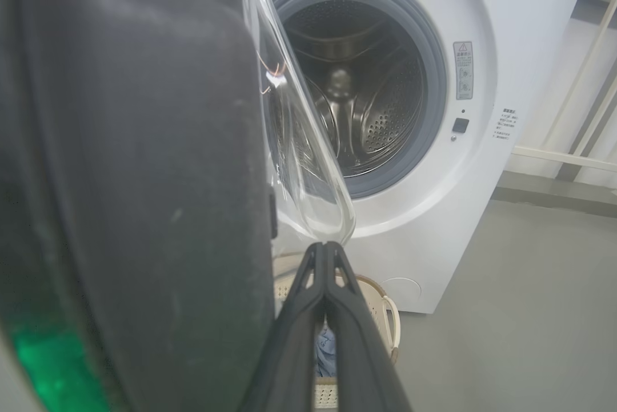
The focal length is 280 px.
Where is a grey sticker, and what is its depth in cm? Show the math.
Pixel: (463, 46)
Edges: (463, 41), (465, 99)
Size in the image = √((465 - 463)² + (99 - 41)²) = 58 px
True size ≈ 8.1 cm
Depth = focal length · true size / size in the image = 280 · 8.1 / 58 = 39.1 cm
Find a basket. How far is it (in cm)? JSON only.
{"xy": [379, 302], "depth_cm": 55.2}
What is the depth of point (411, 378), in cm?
54.3
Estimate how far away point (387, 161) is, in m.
0.506
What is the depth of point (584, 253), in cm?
101.5
